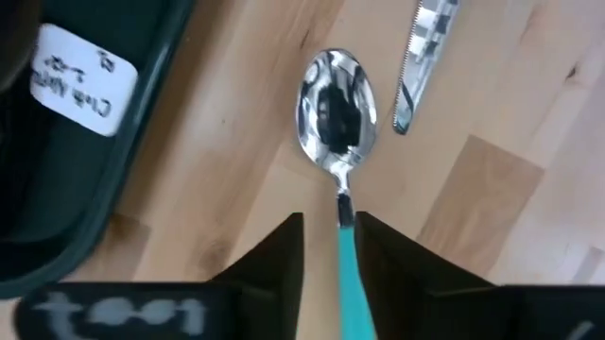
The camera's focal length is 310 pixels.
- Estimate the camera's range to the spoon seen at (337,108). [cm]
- It's 14.5 centimeters away.
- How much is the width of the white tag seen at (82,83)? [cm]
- Around 5.0 centimeters, I'd say.
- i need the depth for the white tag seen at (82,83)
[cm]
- The camera is 14.5 centimeters from the white tag seen at (82,83).
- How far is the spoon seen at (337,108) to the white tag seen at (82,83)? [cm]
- They're about 12.2 centimeters apart.
